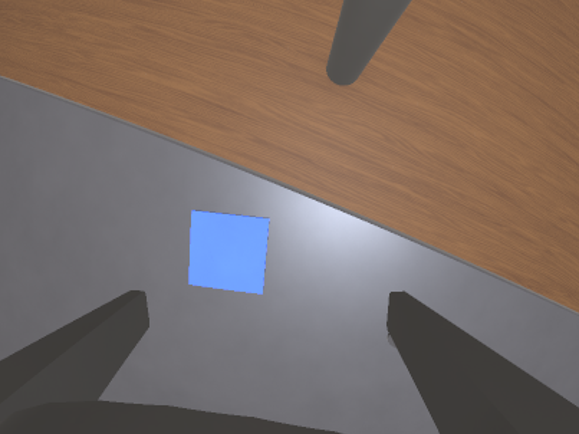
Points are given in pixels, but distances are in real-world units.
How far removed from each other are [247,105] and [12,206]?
0.677 meters

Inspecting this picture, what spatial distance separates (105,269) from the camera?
31.5 cm

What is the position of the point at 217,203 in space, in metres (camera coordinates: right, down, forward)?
(-0.062, -0.012, 0.301)

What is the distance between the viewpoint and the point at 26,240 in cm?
31.4

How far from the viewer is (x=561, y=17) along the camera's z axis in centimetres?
79.9

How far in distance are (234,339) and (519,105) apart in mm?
1014

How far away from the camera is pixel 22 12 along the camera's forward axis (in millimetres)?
853

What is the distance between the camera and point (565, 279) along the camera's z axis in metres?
0.936

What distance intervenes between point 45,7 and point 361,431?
4.630ft

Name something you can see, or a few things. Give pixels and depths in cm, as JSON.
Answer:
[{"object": "tile", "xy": [227, 250], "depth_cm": 30.3}]

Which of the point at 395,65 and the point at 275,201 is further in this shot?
the point at 395,65

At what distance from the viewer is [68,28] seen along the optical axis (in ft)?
2.835

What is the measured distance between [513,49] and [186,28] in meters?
0.962

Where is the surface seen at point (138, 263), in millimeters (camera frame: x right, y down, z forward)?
(-143, 44, 312)

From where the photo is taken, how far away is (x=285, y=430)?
0.98 inches

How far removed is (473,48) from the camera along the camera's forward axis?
33.07 inches

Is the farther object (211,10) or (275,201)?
(211,10)
